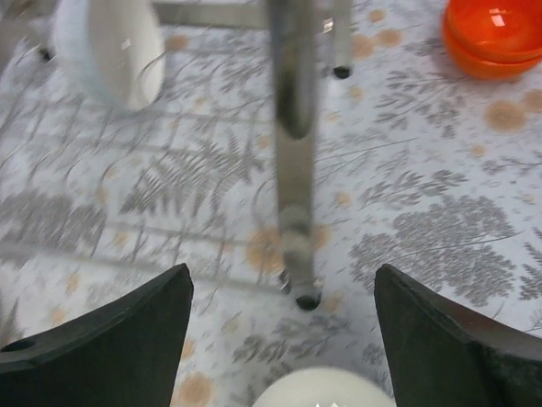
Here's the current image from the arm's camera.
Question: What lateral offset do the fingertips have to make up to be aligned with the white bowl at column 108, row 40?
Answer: 162 mm left

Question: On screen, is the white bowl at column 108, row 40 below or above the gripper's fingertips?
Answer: above

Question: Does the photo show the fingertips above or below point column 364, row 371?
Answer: above

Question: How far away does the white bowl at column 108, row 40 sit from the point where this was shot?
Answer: 366 mm

